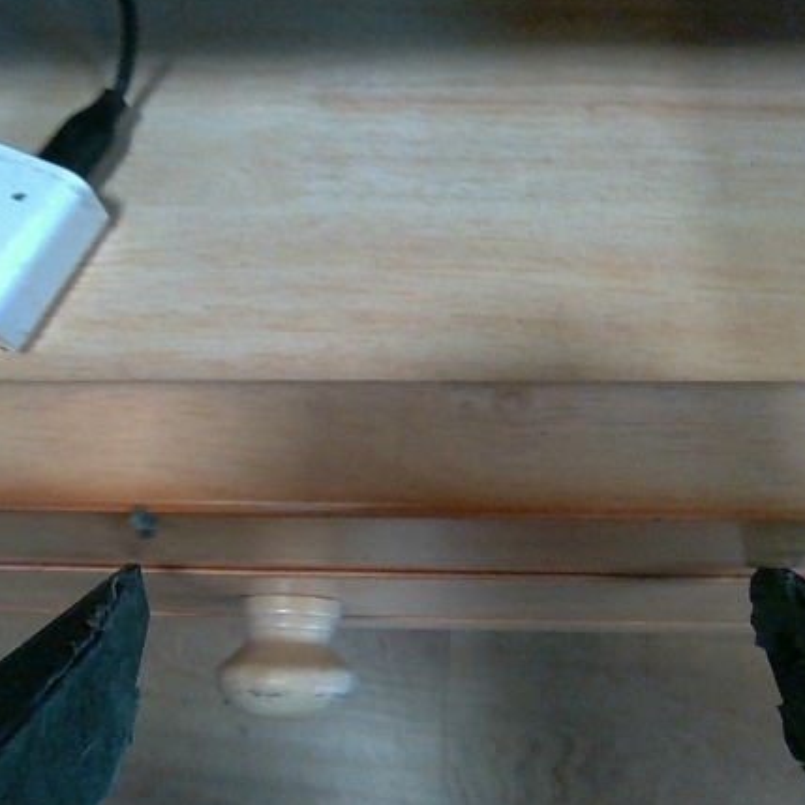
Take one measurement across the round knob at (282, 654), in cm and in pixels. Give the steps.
Actual span ~ 1.7 cm
Endpoints: (229, 654), (340, 654)
Apparent span = 340 - 229 = 111 px
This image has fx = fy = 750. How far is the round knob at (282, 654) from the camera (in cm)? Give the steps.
Distance from the camera = focal length * actual span / apparent span = 750 * 1.7 / 111 = 11.5 cm
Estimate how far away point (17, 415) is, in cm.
8.7
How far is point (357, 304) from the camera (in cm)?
19.5
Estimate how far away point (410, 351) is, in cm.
18.9
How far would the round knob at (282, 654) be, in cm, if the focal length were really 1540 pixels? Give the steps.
Distance from the camera = focal length * actual span / apparent span = 1540 * 1.7 / 111 = 23.6 cm
